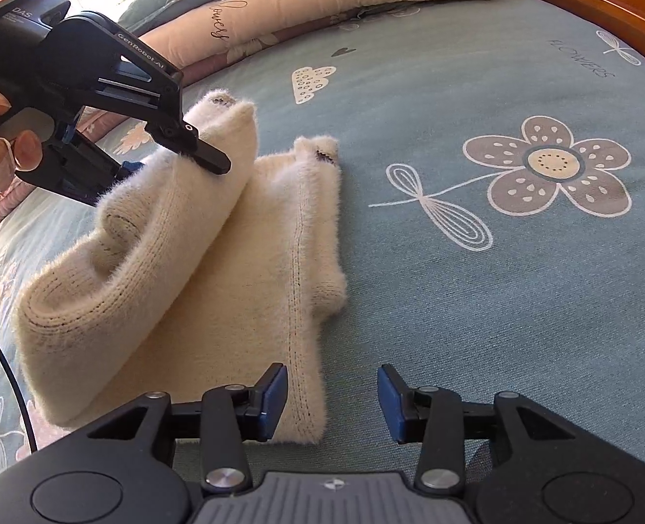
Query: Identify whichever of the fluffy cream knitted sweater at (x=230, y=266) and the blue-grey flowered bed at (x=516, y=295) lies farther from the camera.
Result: fluffy cream knitted sweater
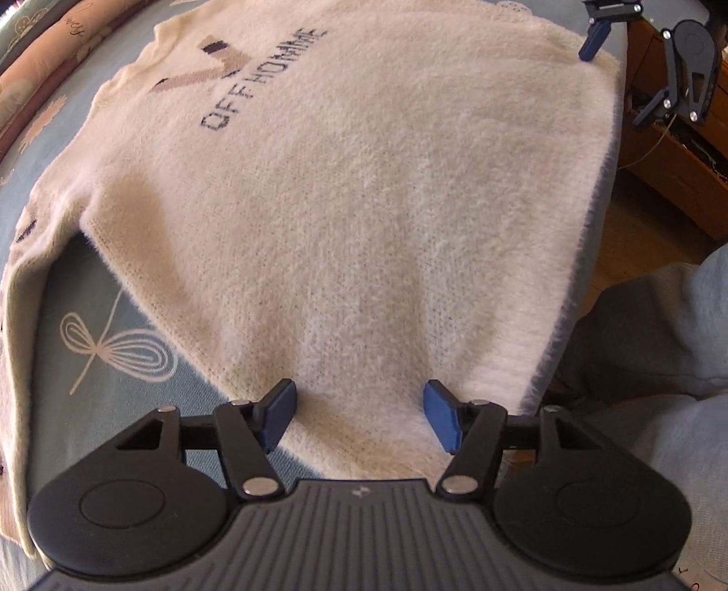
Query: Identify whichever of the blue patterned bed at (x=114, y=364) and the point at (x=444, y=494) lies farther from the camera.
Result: blue patterned bed at (x=114, y=364)
